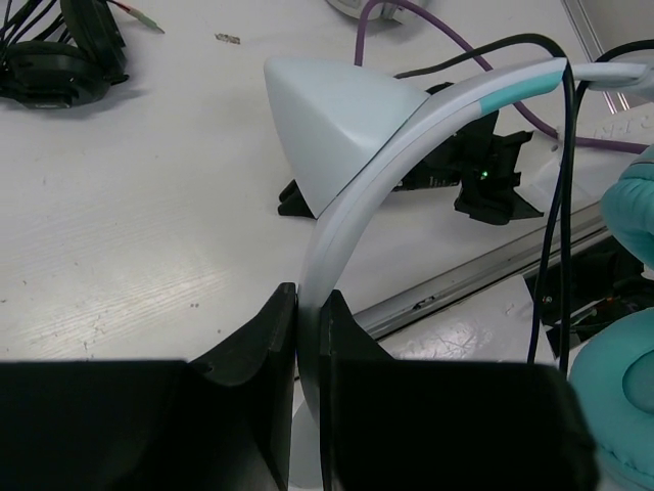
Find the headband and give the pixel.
[347, 195]
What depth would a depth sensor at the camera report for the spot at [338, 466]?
30 mm
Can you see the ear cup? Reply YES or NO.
YES
